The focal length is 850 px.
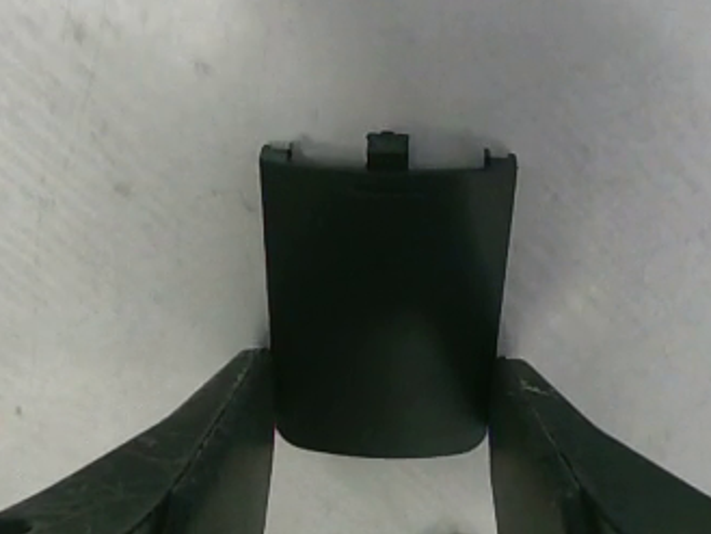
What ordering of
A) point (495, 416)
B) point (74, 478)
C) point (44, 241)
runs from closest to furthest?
point (74, 478)
point (495, 416)
point (44, 241)

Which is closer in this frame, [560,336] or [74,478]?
[74,478]

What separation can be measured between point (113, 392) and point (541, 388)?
8.1 cm

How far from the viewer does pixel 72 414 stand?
6.43 inches

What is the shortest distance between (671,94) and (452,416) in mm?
64

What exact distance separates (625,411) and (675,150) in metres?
0.05

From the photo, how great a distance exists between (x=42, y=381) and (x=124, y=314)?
0.02 meters

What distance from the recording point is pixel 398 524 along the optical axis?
0.17 meters

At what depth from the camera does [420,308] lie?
0.14 meters

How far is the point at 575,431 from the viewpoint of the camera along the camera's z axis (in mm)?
103

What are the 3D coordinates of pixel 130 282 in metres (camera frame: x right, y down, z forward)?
(-0.038, 0.003, 0.146)

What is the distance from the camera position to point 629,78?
4.75 inches

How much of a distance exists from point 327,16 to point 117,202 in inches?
1.81

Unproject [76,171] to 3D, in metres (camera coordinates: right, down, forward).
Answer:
(-0.043, -0.015, 0.135)

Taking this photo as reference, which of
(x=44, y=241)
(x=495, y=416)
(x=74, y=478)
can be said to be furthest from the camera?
(x=44, y=241)

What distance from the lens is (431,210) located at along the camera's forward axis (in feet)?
0.41

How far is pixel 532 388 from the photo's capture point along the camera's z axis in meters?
0.12

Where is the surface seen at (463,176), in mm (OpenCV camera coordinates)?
(16, -13, 125)

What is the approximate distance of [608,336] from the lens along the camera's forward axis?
5.74 inches

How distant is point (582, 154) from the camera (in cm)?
12.8

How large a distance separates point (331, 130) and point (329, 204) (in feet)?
0.04

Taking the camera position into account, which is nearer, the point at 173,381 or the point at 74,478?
the point at 74,478

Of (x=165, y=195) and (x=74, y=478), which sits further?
(x=165, y=195)
